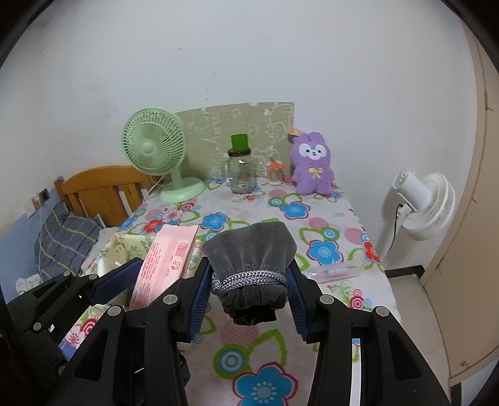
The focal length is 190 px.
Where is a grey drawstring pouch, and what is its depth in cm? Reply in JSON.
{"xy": [250, 258], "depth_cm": 10.2}
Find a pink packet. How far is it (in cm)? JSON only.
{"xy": [167, 259], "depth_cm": 14.3}
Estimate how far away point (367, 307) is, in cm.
25.7
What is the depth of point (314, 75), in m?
0.502
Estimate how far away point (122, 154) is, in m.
0.727
